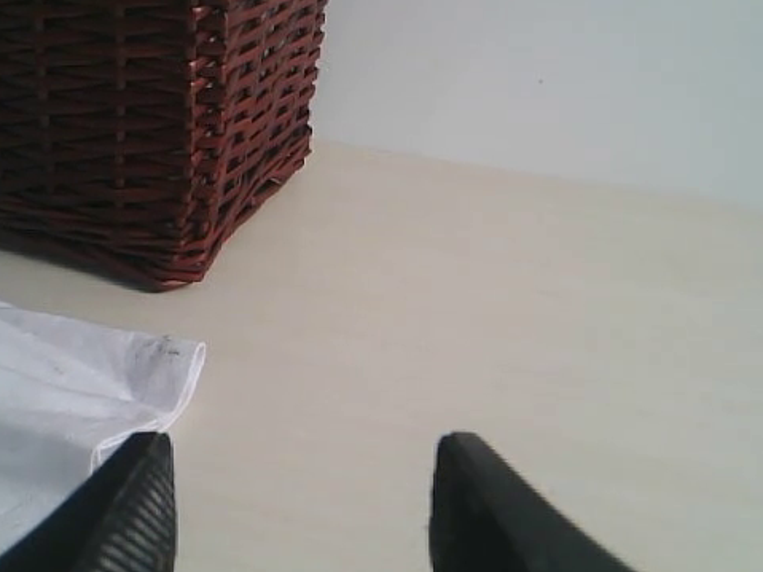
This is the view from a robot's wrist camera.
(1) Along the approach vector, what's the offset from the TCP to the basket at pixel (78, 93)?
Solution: 31.8 centimetres
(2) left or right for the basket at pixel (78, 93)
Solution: left
